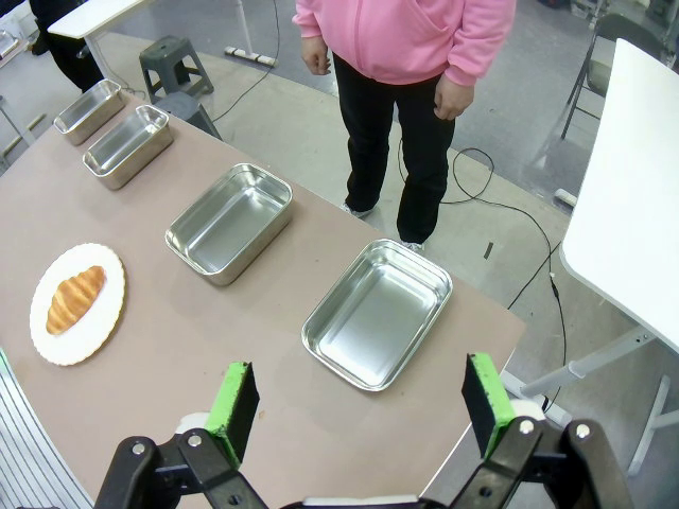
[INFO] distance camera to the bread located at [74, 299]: 0.514 m
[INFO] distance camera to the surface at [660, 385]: 1.177 m
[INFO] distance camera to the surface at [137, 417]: 0.455 m
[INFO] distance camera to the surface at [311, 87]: 2.203 m
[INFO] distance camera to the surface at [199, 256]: 0.576 m
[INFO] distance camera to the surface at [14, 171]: 0.737 m
